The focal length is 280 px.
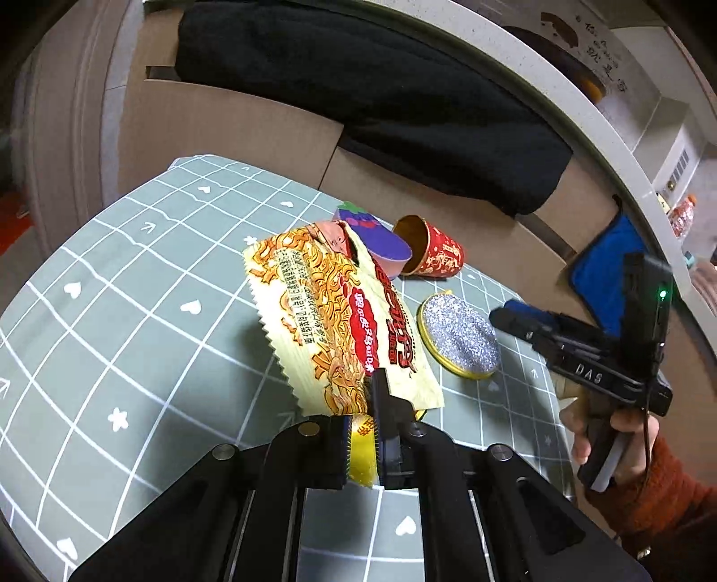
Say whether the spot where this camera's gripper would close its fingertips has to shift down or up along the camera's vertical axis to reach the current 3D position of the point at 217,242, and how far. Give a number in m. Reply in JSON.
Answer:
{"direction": "up", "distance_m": 0.090}

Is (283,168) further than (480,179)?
Yes

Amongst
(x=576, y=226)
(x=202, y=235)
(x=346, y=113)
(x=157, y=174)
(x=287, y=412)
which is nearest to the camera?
(x=287, y=412)

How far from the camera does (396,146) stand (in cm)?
32.7

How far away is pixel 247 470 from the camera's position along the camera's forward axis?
6.5 centimetres

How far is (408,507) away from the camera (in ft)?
0.466

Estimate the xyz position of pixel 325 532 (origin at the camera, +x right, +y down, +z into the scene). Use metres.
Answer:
(-0.019, 0.129, 0.114)

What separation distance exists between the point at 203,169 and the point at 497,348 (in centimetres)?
44.7

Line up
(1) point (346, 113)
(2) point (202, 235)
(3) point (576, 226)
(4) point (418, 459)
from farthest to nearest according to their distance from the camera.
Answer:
(3) point (576, 226)
(1) point (346, 113)
(2) point (202, 235)
(4) point (418, 459)

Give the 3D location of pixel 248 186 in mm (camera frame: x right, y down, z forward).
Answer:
(-143, -152, 315)

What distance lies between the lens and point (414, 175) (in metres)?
0.355

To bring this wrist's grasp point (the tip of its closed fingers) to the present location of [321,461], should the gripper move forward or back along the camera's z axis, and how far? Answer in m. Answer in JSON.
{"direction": "back", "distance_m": 0.062}

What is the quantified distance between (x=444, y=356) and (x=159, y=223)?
302mm

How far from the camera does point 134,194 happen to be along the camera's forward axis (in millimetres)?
210

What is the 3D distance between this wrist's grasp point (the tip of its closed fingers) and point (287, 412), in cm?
6.3

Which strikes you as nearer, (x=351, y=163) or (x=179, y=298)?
(x=179, y=298)

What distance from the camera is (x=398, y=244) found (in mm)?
296

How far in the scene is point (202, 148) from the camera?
37.1 centimetres

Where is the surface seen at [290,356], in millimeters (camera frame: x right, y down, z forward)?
(-28, 22, 110)

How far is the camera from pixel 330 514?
4.87 inches

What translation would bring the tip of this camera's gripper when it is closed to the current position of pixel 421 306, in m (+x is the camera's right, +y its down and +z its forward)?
(0.066, -0.030, 0.156)

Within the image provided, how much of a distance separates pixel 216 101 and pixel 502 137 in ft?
1.431

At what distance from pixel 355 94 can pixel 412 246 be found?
0.712ft

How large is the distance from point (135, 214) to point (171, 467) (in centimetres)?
23.3

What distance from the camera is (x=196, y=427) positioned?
12.5cm

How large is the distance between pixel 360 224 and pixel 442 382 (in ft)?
0.595

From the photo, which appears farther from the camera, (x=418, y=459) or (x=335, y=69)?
(x=335, y=69)
